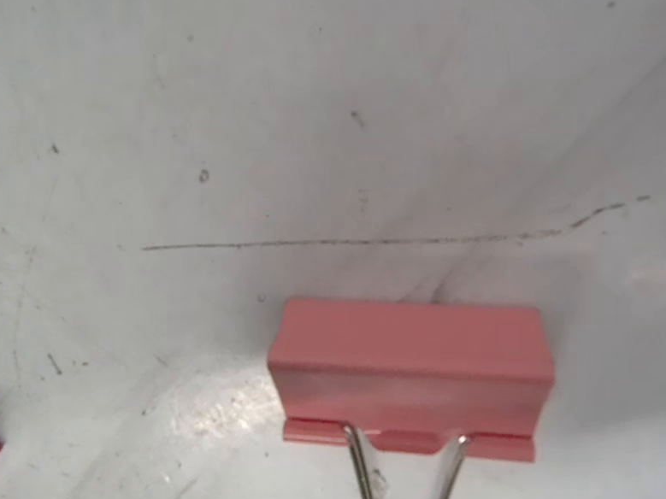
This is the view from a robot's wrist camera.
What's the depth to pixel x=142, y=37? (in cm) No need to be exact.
10 cm

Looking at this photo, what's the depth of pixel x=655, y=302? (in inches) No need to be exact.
4 in

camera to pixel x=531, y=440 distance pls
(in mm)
104 mm

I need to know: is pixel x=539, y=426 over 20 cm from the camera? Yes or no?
no

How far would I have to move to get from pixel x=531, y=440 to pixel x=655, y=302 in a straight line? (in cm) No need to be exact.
3 cm

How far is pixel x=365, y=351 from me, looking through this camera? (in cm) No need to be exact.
10 cm

